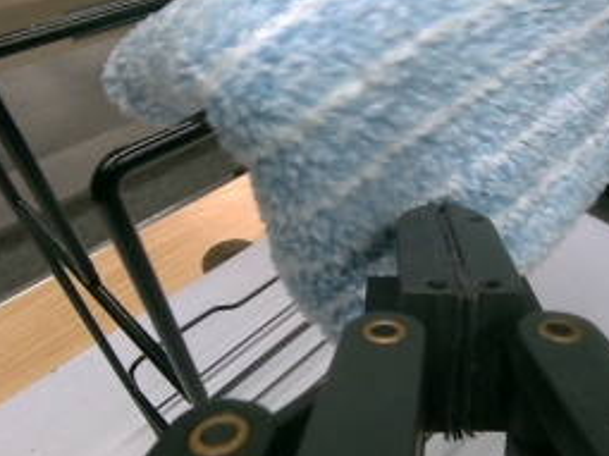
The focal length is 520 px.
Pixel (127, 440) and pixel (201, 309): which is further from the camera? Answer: pixel (201, 309)
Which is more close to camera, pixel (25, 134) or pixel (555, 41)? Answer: pixel (555, 41)
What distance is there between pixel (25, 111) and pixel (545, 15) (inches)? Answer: about 74.9 inches
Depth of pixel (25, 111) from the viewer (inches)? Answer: about 69.4 inches
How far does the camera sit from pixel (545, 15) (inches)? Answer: about 5.1 inches
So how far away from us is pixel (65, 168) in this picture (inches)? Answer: about 60.9 inches
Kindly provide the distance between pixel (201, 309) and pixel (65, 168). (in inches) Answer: about 51.4 inches
